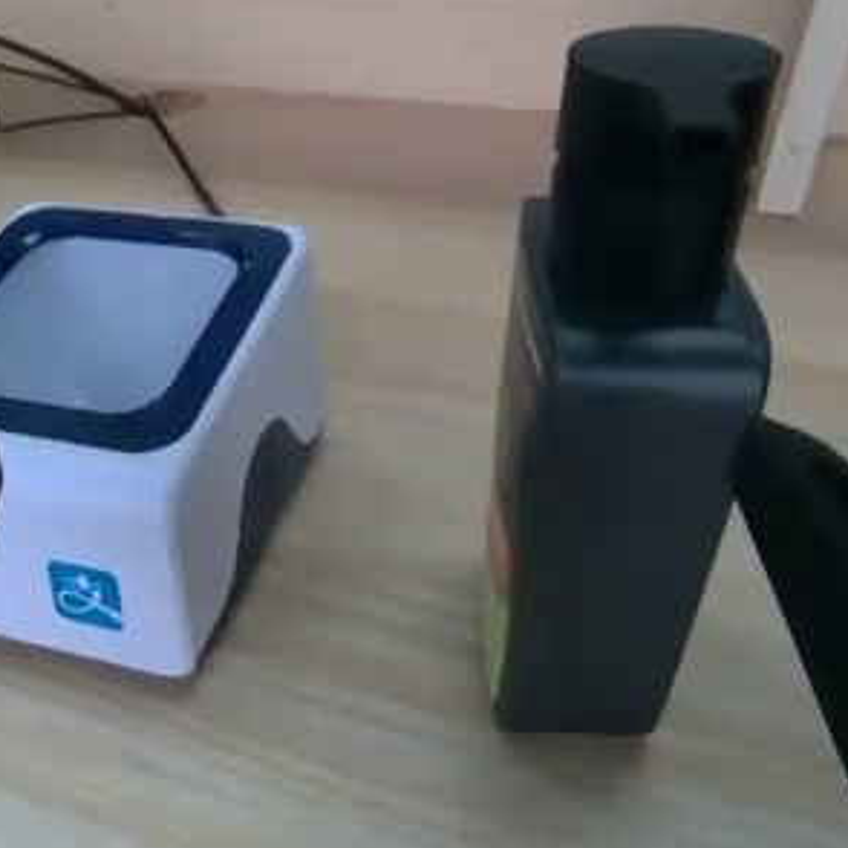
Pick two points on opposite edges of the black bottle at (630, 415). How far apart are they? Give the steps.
Physical span ≈ 13.3 cm
Endpoints: (599, 730), (669, 30)
Apparent span = sqrt((669 - 599)^2 + (730 - 30)^2) = 703 px
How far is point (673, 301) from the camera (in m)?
0.147
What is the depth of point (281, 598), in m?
0.244
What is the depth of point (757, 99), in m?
0.133
